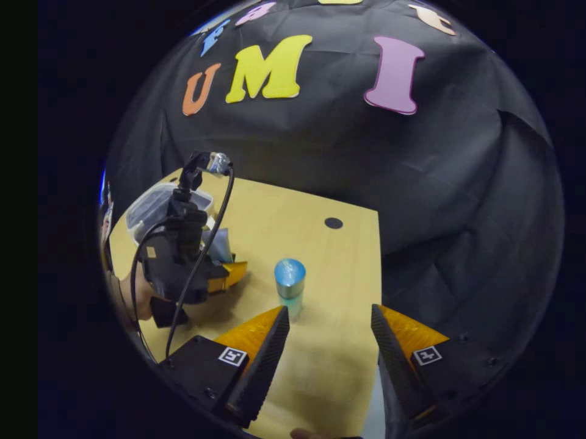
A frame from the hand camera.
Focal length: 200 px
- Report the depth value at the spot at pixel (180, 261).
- approximately 244 mm
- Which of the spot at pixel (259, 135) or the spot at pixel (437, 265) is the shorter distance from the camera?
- the spot at pixel (259, 135)
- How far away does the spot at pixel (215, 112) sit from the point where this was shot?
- approximately 665 mm
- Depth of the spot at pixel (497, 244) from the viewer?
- approximately 441 mm
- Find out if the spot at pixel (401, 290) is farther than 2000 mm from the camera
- no
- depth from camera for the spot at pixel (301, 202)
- approximately 694 mm
